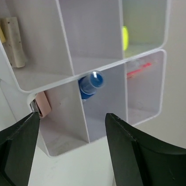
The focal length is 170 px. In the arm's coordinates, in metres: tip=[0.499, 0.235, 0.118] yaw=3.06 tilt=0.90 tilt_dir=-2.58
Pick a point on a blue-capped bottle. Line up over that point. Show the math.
Blue-capped bottle: pixel (91, 84)
Spot straight below the gripper: (12, 87)
Offset right in the picture ≈ 0.027 m
Offset up in the picture ≈ 0.021 m
Picture right, in the arm's axes = (cos(yaw), sin(yaw)) = (cos(3.06), sin(3.06)) = (-0.997, 0.082)
Picture up, in the arm's axes = (-sin(yaw), cos(yaw)) = (-0.082, -0.997)
Move = offset right × picture right + offset up × picture up = 0.027 × (-0.997, 0.082) + 0.021 × (-0.082, -0.997) = (-0.029, -0.019) m
Target = tip + move = (0.499, 0.235) + (-0.029, -0.019) = (0.470, 0.216) m
Length of the move = √((-0.029)² + (-0.019)²) = 0.035 m
Lined up already (within 0.02 m)? 0.035 ≥ 0.02, so no
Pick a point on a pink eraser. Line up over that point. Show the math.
Pink eraser: pixel (43, 104)
Spot straight below the gripper: (12, 87)
Offset right in the picture ≈ 0.028 m
Offset up in the picture ≈ -0.025 m
Picture right, in the arm's axes = (cos(yaw), sin(yaw)) = (cos(3.06), sin(3.06)) = (-0.997, 0.082)
Picture up, in the arm's axes = (-sin(yaw), cos(yaw)) = (-0.082, -0.997)
Move = offset right × picture right + offset up × picture up = 0.028 × (-0.997, 0.082) + (-0.025) × (-0.082, -0.997) = (-0.026, 0.027) m
Target = tip + move = (0.499, 0.235) + (-0.026, 0.027) = (0.473, 0.262) m
Length of the move = √((-0.026)² + 0.027²) = 0.037 m
Lined up already (within 0.02 m)? 0.037 ≥ 0.02, so no
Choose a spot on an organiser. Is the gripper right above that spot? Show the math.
Organiser: pixel (64, 35)
Spot straight below the gripper: (12, 87)
Offset right in the picture ≈ 0.011 m
Offset up in the picture ≈ 0.065 m
Picture right, in the arm's axes = (cos(yaw), sin(yaw)) = (cos(3.06), sin(3.06)) = (-0.997, 0.082)
Picture up, in the arm's axes = (-sin(yaw), cos(yaw)) = (-0.082, -0.997)
Move = offset right × picture right + offset up × picture up = 0.011 × (-0.997, 0.082) + 0.065 × (-0.082, -0.997) = (-0.016, -0.064) m
Target = tip + move = (0.499, 0.235) + (-0.016, -0.064) = (0.483, 0.171) m
Length of the move = √((-0.016)² + (-0.064)²) = 0.066 m
Lined up (within 0.02 m)? 0.066 ≥ 0.02, so no
